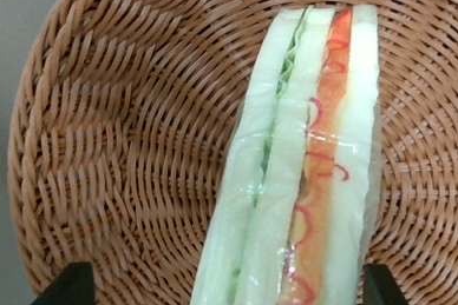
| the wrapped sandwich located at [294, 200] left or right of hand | right |
